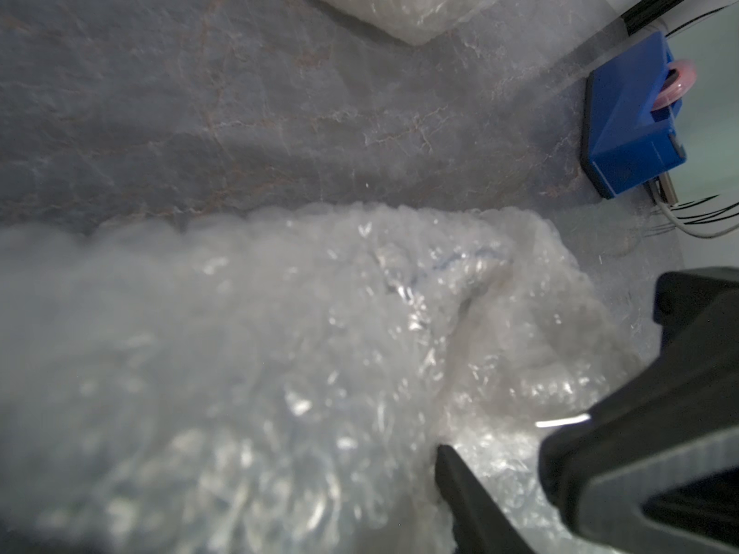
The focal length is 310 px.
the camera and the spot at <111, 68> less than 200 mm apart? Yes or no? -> yes
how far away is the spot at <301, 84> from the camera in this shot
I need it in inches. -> About 5 in.
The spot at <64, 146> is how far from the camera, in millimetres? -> I'd say 88 mm.
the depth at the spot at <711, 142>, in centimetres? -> 37 cm.
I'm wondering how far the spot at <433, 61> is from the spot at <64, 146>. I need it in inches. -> ~8 in
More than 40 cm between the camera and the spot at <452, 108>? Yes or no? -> no
